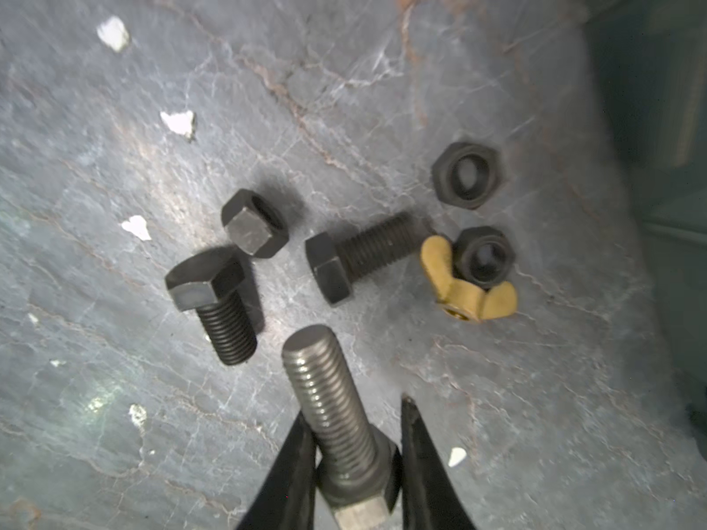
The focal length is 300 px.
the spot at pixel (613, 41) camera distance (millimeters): 100
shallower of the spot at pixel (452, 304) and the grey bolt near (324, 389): grey bolt near (324, 389)
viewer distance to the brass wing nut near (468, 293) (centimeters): 11.5
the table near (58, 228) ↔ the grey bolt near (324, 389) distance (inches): 4.6
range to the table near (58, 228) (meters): 0.110
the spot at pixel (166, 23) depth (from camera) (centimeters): 9.3
